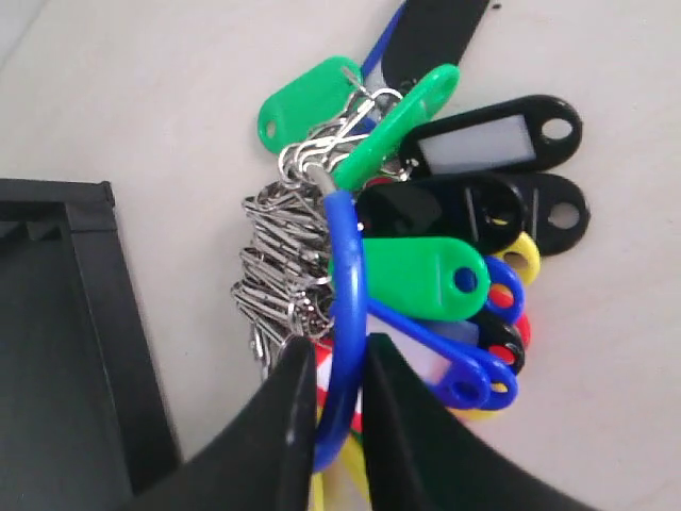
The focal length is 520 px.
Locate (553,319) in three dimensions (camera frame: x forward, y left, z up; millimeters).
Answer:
(143, -58, -23)

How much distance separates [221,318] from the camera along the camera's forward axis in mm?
211

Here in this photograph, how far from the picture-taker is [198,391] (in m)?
0.218

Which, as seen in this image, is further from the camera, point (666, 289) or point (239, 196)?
point (239, 196)

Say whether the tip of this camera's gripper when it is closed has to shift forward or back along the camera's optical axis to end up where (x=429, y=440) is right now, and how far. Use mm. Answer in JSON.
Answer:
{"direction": "back", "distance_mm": 44}

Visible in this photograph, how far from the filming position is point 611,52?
134 mm

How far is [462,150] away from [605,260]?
4.6 cm

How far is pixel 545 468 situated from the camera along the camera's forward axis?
0.471ft

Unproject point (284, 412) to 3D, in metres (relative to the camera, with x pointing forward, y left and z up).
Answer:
(0.083, 0.009, -0.028)

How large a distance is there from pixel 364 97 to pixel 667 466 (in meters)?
0.131

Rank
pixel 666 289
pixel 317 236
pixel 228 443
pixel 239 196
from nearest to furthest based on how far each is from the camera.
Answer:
1. pixel 228 443
2. pixel 666 289
3. pixel 317 236
4. pixel 239 196

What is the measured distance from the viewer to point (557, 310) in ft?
0.466

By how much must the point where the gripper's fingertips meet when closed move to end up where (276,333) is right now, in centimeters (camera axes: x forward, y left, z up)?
(5.5, 2.0, -0.1)

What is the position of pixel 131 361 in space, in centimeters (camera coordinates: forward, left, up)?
(23.0, 9.0, -5.5)

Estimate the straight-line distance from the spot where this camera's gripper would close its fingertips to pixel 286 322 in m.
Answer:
0.051

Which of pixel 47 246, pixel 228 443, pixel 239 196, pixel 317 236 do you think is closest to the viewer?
pixel 228 443

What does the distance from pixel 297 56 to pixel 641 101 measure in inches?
4.39

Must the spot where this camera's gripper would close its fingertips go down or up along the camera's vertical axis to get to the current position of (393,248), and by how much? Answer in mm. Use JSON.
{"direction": "up", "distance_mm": 28}

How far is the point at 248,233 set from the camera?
0.666 ft

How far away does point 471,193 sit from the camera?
140 millimetres

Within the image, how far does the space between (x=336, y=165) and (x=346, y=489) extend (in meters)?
0.108

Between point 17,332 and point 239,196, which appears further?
point 17,332

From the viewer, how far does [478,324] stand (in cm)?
14.4

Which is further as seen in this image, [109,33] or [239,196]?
[109,33]

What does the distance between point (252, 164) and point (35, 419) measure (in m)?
0.178

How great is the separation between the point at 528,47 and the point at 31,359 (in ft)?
0.859

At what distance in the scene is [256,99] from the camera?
0.657 feet
